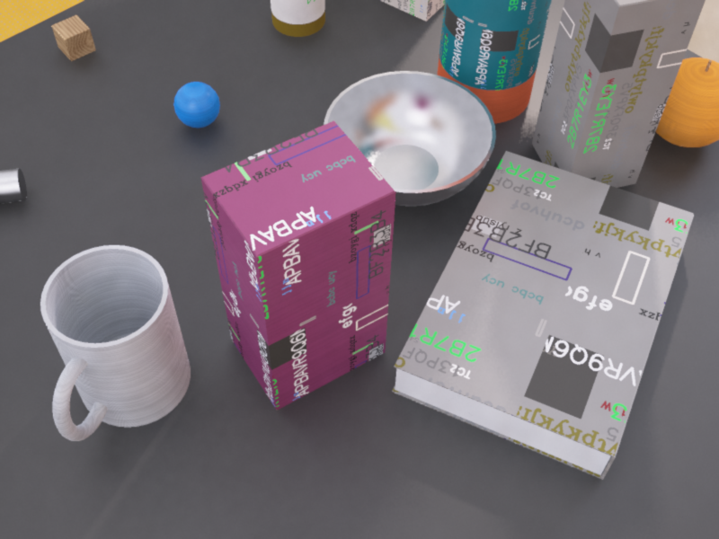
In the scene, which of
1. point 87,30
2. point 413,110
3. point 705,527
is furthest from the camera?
point 87,30

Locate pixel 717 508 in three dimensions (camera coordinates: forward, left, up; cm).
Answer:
(59.9, -23.8, -15.8)

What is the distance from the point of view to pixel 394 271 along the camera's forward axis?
713 mm

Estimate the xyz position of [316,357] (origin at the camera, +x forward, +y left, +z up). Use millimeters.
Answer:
(615, 29, -60)

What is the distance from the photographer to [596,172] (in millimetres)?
743

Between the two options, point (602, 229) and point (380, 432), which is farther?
point (602, 229)

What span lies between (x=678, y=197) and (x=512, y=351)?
243 mm

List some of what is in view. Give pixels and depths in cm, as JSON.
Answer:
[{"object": "mug", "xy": [107, 313], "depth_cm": 64.3}, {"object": "box", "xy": [303, 260], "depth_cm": 52.2}, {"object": "ball", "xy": [197, 104], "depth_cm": 77.6}, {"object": "block", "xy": [74, 38], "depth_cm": 84.2}]

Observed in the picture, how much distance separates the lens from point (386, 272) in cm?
58.6

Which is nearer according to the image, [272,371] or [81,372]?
[81,372]

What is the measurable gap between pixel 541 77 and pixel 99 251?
46.2 centimetres

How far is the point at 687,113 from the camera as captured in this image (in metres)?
0.750

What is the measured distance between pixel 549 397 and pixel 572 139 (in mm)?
223

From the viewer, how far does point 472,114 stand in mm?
768

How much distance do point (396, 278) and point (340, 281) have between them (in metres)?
0.153

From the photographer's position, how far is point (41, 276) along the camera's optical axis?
0.706 metres

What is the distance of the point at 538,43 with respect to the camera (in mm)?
765

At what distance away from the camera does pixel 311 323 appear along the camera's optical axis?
0.579 metres
